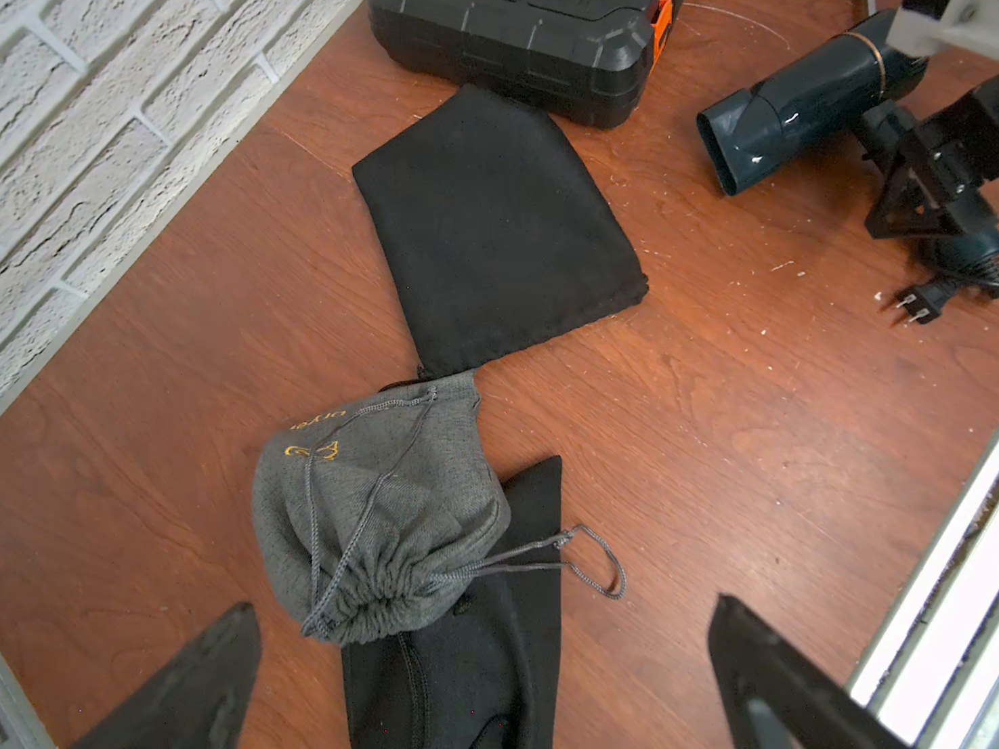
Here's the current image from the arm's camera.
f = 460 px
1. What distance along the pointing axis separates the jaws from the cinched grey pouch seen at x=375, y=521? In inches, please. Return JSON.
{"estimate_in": 4.2}
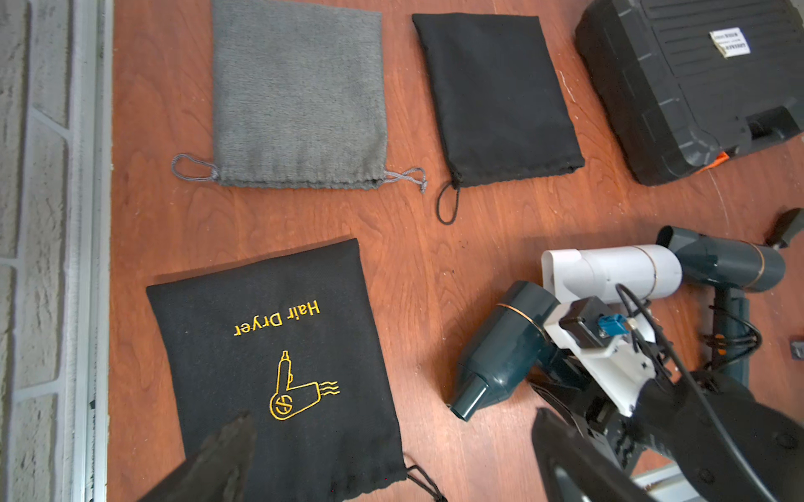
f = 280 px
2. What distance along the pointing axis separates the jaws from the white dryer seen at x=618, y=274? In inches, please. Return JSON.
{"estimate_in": 8.7}
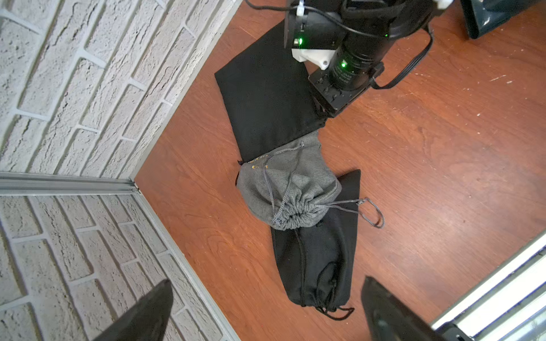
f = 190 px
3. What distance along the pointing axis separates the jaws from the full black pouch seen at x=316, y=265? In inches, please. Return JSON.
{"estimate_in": 6.3}
